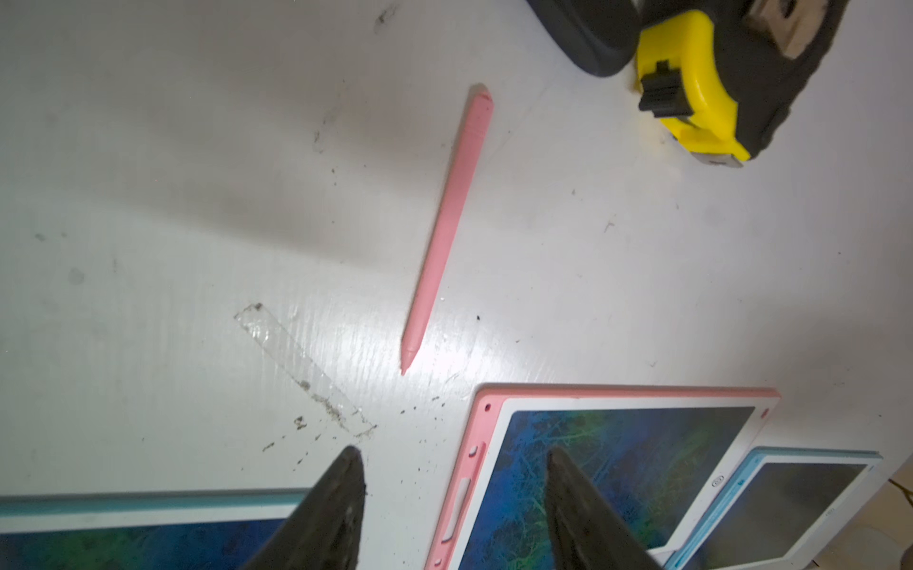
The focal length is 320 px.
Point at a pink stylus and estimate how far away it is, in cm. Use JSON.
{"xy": [471, 141], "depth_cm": 12.8}
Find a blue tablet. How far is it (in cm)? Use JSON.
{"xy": [787, 488], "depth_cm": 35.7}
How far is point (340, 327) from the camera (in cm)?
14.3
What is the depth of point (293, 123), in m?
0.111
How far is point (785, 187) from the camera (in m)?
0.186
